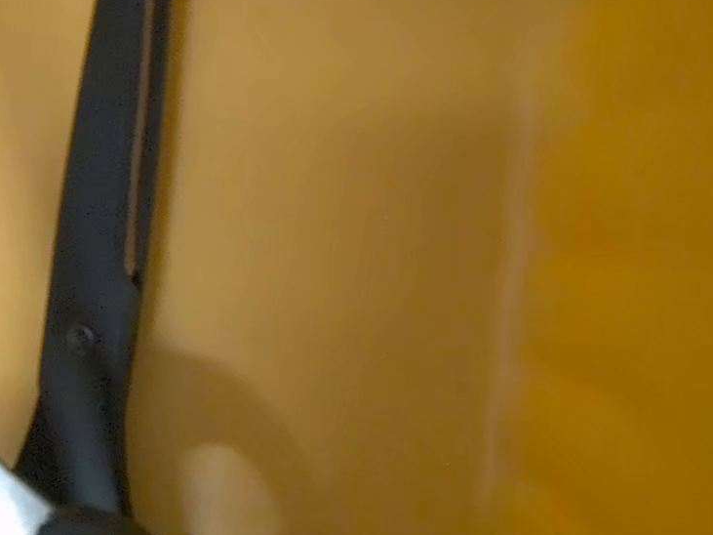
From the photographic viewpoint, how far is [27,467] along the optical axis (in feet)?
0.32

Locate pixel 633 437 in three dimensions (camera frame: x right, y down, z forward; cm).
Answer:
(2.9, 1.7, 7.6)

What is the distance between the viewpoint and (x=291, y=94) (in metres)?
0.10

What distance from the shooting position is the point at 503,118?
101mm

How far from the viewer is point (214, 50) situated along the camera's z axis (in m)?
0.10

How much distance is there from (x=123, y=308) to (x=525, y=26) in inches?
2.71

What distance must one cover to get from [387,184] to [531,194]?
0.78 inches

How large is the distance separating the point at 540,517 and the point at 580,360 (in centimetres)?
2.2

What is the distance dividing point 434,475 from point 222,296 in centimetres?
4.2

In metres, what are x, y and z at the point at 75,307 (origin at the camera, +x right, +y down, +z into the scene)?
(-0.044, 0.006, 0.096)

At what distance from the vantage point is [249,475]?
10.3 centimetres

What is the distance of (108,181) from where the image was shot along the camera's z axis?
96 millimetres

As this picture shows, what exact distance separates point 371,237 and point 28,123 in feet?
0.19

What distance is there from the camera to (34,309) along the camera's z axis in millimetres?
103

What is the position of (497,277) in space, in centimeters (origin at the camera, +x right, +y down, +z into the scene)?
(2.0, 0.2, 10.2)

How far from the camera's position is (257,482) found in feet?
0.34

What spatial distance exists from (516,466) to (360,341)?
28mm

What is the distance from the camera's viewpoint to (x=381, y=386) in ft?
0.34
